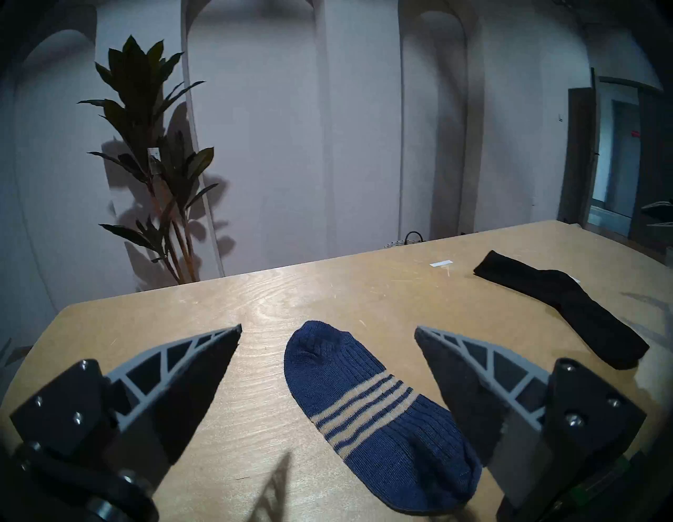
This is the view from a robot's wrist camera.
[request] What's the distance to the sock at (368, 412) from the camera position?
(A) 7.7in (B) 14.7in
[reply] A
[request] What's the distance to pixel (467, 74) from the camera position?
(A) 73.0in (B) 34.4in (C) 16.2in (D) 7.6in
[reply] A
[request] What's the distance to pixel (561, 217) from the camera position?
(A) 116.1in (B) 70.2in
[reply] A
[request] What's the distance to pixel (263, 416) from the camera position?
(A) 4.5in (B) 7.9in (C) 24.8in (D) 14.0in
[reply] B
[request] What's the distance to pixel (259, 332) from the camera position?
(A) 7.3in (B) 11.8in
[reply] B
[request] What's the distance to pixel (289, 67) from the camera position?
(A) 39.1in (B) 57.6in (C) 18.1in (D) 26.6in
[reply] B
